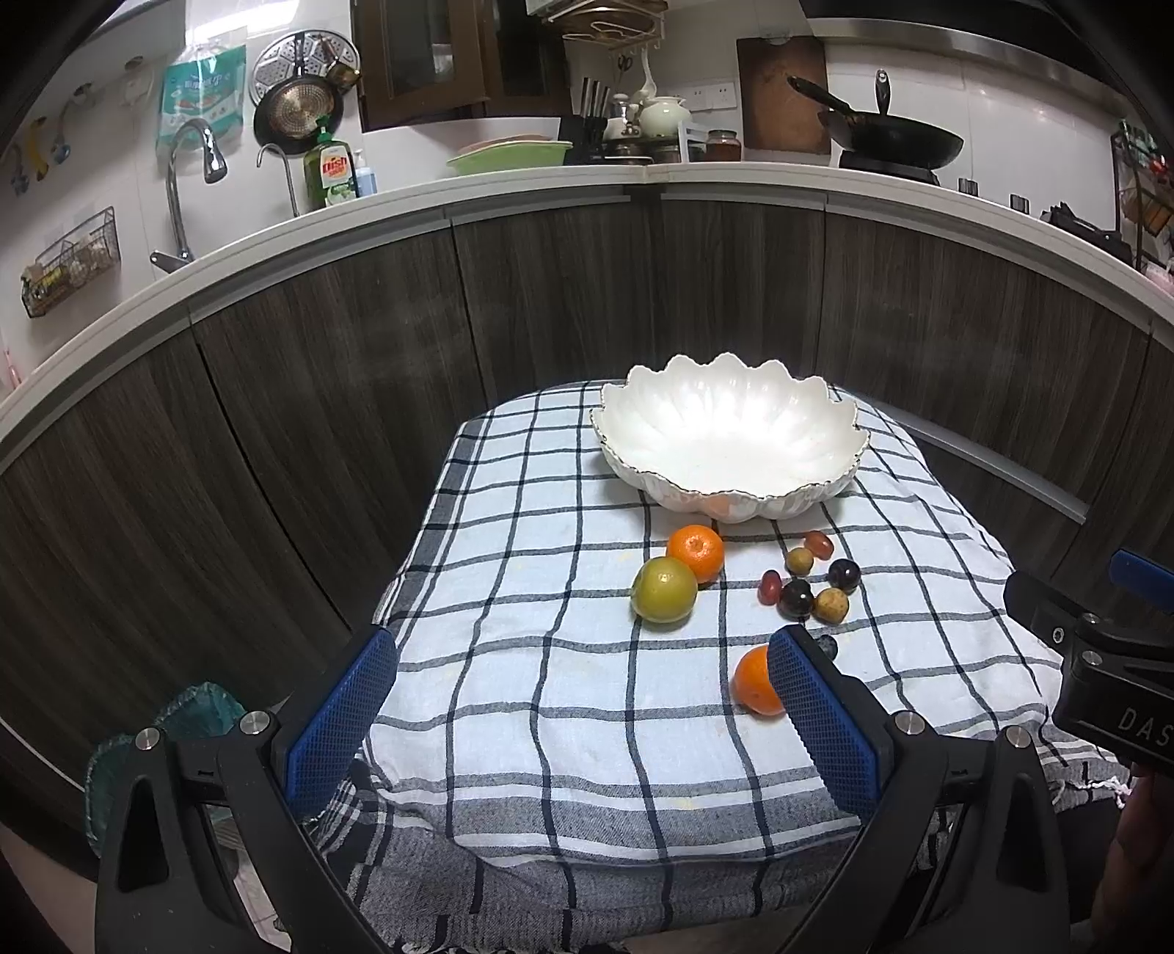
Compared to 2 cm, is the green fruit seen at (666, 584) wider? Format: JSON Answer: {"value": true}
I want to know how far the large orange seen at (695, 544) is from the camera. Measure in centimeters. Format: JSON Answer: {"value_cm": 33.6}
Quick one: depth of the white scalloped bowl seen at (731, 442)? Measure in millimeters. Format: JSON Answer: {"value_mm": 496}
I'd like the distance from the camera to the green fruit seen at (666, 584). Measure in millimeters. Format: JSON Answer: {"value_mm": 298}
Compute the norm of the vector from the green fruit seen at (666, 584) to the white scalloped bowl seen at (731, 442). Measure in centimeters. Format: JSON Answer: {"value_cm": 26.1}
